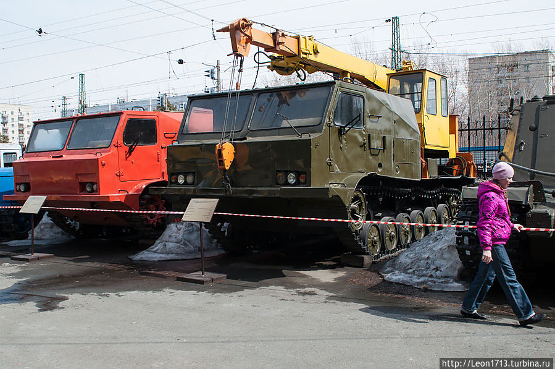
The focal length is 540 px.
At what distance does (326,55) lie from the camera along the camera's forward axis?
10906mm

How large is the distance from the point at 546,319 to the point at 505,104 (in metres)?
43.9

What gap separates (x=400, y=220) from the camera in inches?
393

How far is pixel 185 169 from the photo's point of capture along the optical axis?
8672 mm

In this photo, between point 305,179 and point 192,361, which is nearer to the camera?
point 192,361

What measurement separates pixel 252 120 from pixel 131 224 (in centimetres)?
381

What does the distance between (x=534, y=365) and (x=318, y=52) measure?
7.63 meters

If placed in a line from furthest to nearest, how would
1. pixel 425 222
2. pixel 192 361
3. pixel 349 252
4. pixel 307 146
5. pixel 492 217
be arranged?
1. pixel 425 222
2. pixel 349 252
3. pixel 307 146
4. pixel 492 217
5. pixel 192 361

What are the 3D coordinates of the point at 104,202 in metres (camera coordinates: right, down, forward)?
(-3.26, 0.34, 10.20)

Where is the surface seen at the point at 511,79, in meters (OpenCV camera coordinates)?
(20.72, -9.29, 47.91)

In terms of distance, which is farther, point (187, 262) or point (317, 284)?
point (187, 262)

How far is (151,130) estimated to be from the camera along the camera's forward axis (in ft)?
37.6

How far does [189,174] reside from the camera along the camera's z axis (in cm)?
866

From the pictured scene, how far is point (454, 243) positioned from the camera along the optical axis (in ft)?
26.0

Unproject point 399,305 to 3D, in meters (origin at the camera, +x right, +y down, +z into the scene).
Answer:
(1.42, 1.40, 6.27)

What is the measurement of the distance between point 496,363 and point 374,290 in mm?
2834

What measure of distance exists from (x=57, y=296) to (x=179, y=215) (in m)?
4.06

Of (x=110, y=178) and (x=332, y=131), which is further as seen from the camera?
(x=110, y=178)

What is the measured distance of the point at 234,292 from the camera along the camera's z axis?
711 cm

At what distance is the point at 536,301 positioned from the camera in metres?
6.30

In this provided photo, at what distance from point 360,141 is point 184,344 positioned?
4.70 meters

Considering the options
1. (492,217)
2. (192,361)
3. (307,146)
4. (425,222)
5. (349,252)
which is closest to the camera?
(192,361)

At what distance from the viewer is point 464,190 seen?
6.86 m
